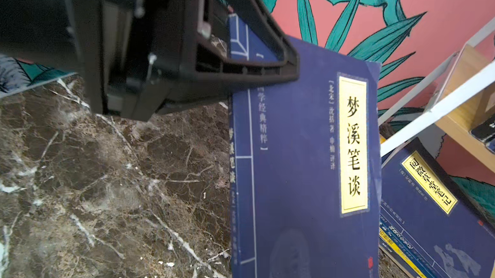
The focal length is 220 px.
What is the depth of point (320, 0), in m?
0.501
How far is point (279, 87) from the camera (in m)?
0.125
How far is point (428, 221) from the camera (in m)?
0.300
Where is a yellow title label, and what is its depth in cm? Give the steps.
Pixel: (353, 146)
Edges: (352, 79), (354, 211)
Size in the image = √((354 − 352)² + (211 − 79)²) = 132 px
Actual size ≈ 9.5 cm
Distance = focal length × actual size ÷ size in the image = 220 × 9.5 ÷ 132 = 15.8 cm
